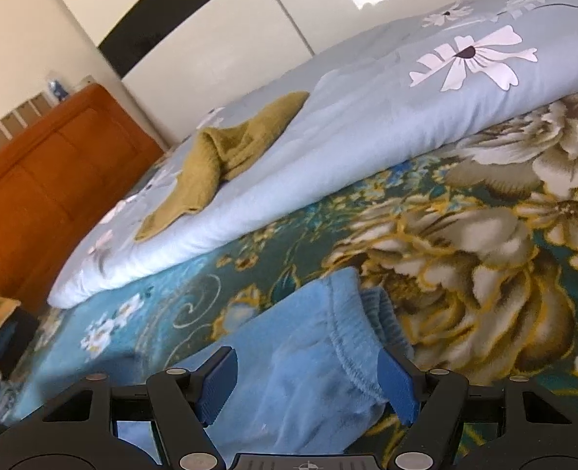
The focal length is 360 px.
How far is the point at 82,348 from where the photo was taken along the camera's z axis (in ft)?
1.98

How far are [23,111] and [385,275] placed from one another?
193.7cm

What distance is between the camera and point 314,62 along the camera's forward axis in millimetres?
1214

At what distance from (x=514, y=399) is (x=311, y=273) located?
278mm

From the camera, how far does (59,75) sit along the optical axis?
160.5 centimetres

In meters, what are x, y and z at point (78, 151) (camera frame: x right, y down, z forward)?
(-0.992, -0.416, 1.485)

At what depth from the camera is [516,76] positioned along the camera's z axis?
11.90 inches

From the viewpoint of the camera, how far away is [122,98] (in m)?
1.96

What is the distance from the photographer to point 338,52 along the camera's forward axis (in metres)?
1.14

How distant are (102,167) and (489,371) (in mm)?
1772

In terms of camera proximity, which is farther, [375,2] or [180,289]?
[375,2]

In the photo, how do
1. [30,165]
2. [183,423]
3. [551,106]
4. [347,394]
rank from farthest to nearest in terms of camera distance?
[30,165]
[551,106]
[347,394]
[183,423]

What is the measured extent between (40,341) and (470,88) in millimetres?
1159

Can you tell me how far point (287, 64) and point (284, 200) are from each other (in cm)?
144.6

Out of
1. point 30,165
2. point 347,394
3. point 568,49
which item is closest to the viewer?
point 347,394

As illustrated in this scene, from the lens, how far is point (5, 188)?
1156mm

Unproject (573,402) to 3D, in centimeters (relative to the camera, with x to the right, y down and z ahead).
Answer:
(14.1, 7.9, 12.5)

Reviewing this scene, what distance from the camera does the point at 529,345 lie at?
165 mm

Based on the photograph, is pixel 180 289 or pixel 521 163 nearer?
pixel 521 163

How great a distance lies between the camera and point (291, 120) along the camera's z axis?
0.64m

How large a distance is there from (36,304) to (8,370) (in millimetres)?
386

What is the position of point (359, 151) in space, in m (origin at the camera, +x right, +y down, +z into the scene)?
(0.079, -0.095, 0.400)
